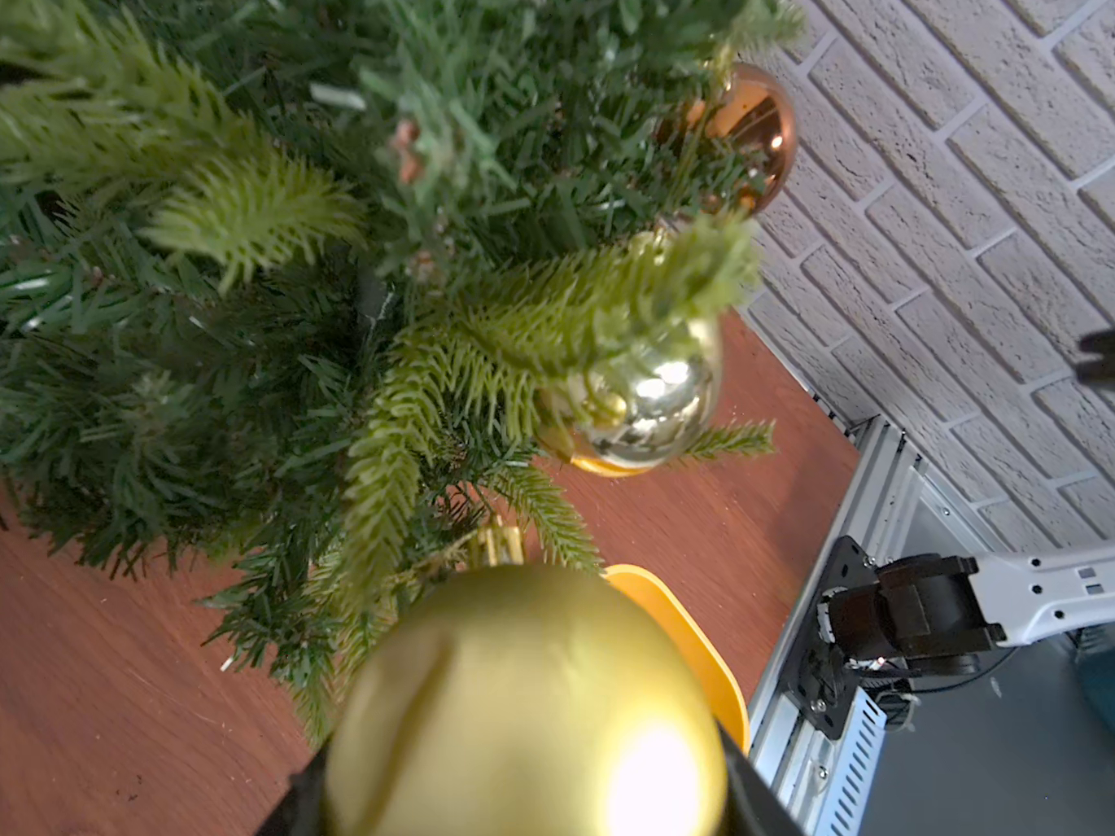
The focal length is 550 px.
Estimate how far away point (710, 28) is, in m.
0.09
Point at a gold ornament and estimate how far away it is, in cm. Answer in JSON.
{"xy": [664, 410], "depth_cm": 13.8}
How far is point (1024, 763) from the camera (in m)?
0.60
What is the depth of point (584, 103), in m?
0.11
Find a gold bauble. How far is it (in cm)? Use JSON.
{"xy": [528, 763], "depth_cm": 6.4}
